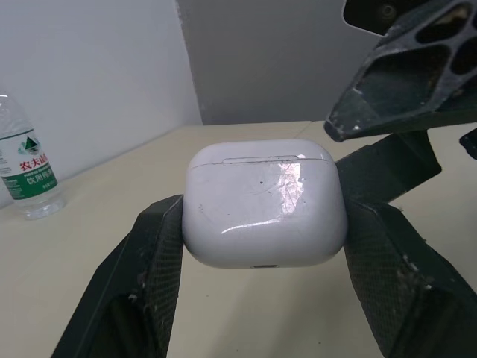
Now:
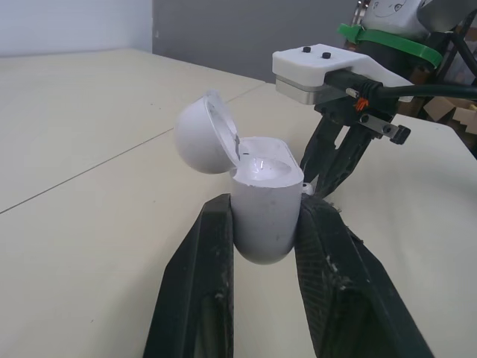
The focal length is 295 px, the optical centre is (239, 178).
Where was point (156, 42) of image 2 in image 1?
[204, 113]
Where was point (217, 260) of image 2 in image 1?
on the gripper
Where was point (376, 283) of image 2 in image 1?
on the gripper
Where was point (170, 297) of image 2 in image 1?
on the gripper
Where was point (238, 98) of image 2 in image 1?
hidden
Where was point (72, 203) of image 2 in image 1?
hidden
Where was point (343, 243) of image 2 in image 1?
on the gripper
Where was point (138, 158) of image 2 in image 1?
hidden
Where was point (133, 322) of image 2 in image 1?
out of view
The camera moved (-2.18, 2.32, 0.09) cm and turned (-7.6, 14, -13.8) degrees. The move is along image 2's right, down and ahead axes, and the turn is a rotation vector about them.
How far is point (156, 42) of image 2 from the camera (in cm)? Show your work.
In image 1: (204, 113)
Lens distortion: small
With the camera's turn undone = (204, 113) rotated by (7.6, -14, 13.8) degrees = (148, 49)
Parallax in x = 148 − 156 = -8 px, too small to triangulate
Estimated depth ≈ 83.5 cm
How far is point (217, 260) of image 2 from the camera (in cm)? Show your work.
In image 1: it moves with the camera, so can't triangulate
Estimated depth ≈ 6.4 cm
